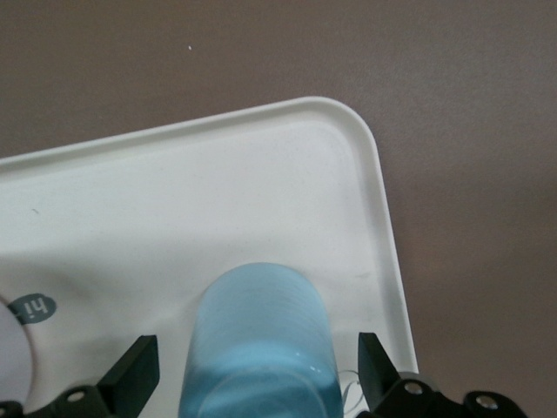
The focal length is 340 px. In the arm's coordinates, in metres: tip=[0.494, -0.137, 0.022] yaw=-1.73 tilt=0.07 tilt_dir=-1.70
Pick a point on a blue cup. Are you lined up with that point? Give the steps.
Blue cup: pixel (261, 339)
Spot straight below the gripper: (259, 318)
Error right in the picture ≈ 0.001 m
Error up in the picture ≈ 0.024 m, after correcting for the viewing angle (in raw pixels, the point is below the landing spot)
Picture right, in the arm's axes = (cos(yaw), sin(yaw)) = (cos(-1.73), sin(-1.73)) = (-0.159, -0.987)
Picture up, in the arm's axes = (-sin(yaw), cos(yaw)) = (0.987, -0.159)
Move = error right × picture right + error up × picture up = 0.001 × (-0.159, -0.987) + 0.024 × (0.987, -0.159) = (0.024, -0.005) m
Target = tip + move = (0.494, -0.137) + (0.024, -0.005) = (0.518, -0.142) m
Distance to move = √(0.024² + (-0.005)²) = 0.025 m
Lined up (within 0.02 m)? 0.025 ≥ 0.02, so no
